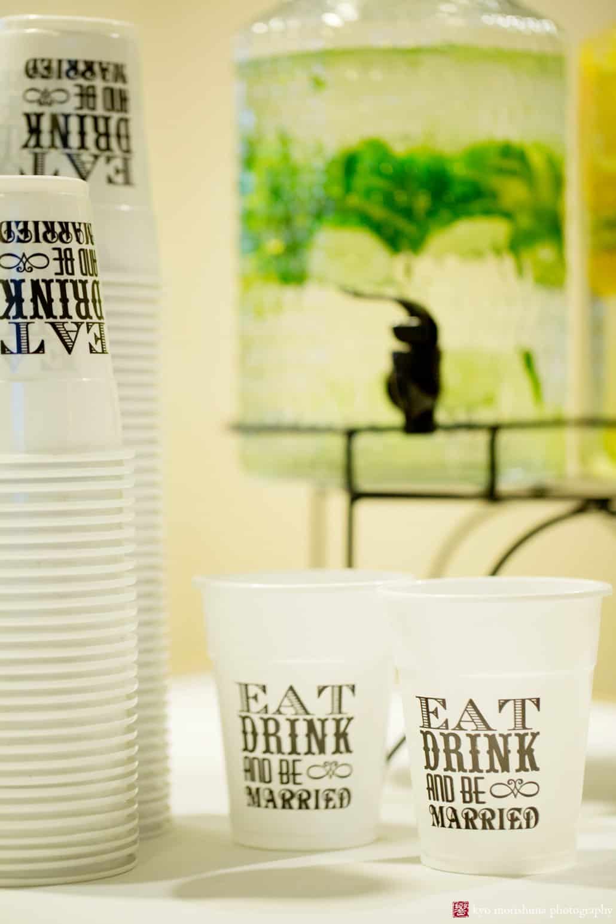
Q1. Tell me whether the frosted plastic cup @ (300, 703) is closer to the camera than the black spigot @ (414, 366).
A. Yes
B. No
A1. A

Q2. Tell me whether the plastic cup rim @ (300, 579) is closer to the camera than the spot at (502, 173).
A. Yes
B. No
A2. A

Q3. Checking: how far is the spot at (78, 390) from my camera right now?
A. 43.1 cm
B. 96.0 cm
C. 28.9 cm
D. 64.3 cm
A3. B

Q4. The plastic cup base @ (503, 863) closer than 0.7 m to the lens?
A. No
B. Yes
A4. A

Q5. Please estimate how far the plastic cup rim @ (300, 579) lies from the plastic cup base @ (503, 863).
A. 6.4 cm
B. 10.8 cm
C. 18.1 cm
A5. C

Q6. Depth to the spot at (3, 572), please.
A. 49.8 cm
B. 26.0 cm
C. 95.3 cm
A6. C

